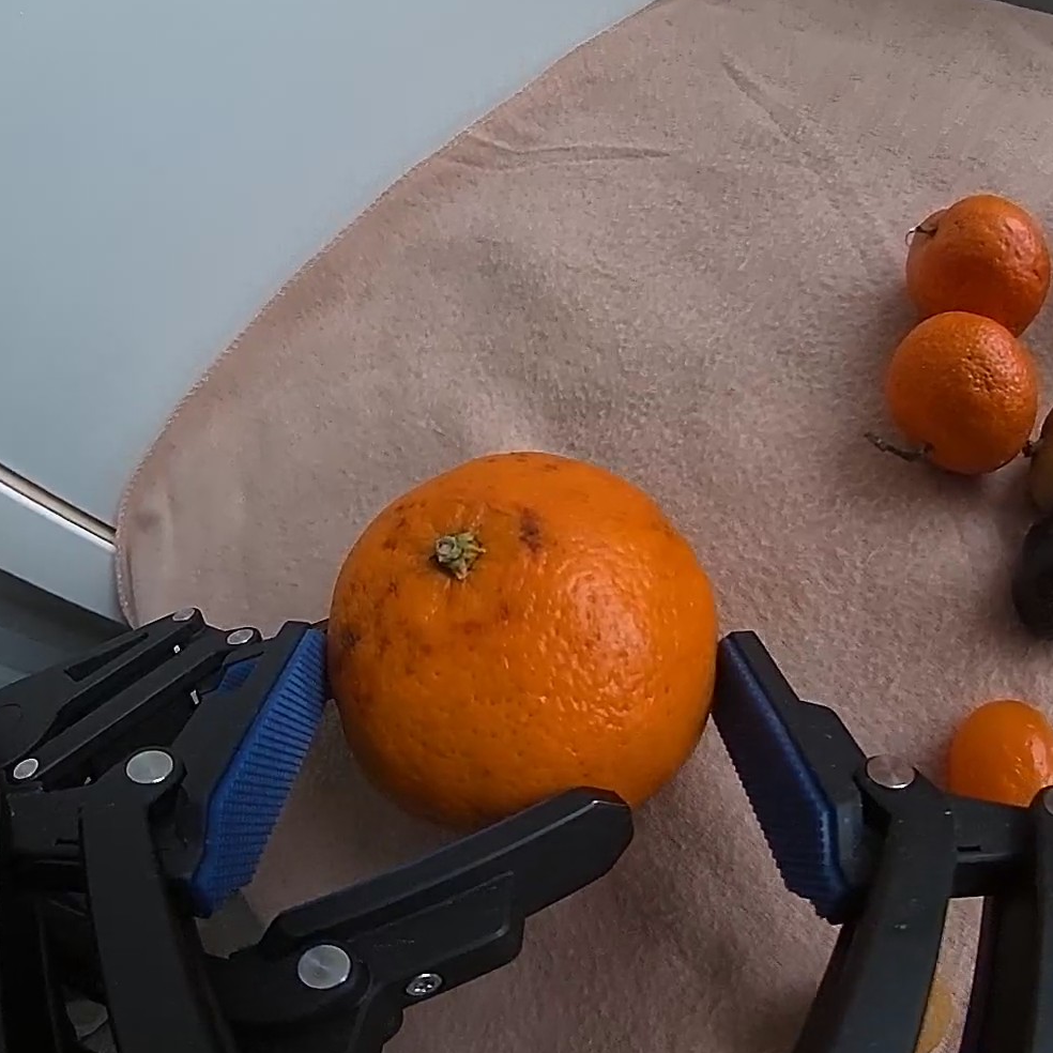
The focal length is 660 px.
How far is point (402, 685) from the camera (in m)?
0.099
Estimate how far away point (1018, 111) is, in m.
0.159
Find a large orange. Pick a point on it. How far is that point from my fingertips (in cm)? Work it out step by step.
Where the fingertips would meet: at (518, 647), depth ~ 12.9 cm
Large orange: at (522, 623), depth ~ 9.7 cm
Ahead = object depth - fingertip depth = 9.7 - 12.9 = -3.2 cm
Right of the fingertips ~ 0.0 cm
Down from the fingertips ~ -1.3 cm
Total distance = sqrt(ahead**2 + right**2 + down**2) = sqrt((-3.2)**2 + 0.0**2 + (-1.3)**2) = 3.5 cm
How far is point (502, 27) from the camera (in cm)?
23.5
